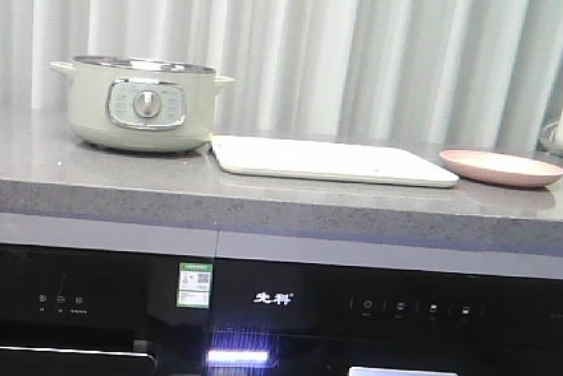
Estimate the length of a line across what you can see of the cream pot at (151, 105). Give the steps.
Physical size: about 23.0 cm
Endpoints: (68, 100), (214, 109)
Size in the image = sqrt((214 - 68)^2 + (109 - 100)^2) = 146 px
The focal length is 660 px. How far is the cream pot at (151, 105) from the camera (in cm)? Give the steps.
Distance = focal length * physical size / size in the image = 660 * 23.0 / 146 = 104.0 cm
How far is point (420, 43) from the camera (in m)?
1.413
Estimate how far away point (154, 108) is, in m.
0.973
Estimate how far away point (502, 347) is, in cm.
94.0
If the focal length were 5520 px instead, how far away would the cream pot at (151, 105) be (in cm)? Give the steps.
Distance = focal length * physical size / size in the image = 5520 * 23.0 / 146 = 869.6 cm
